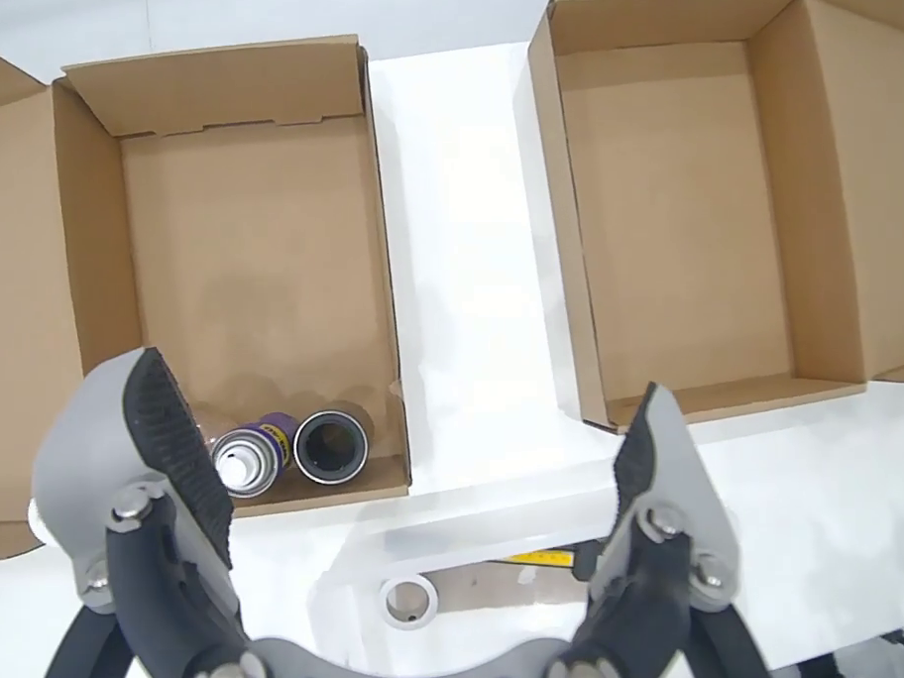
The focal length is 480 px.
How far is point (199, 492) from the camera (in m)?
0.101
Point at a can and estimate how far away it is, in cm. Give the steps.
Position in the image: (248, 457)
Edges: (247, 424), (272, 484)
Apparent size = √((272 − 247)² + (484 − 424)²) = 65 px
True size ≈ 4.1 cm
Distance = focal length × true size / apparent size = 480 × 4.1 / 65 = 30.3 cm
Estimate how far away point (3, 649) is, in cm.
38.6
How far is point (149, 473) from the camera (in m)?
0.089
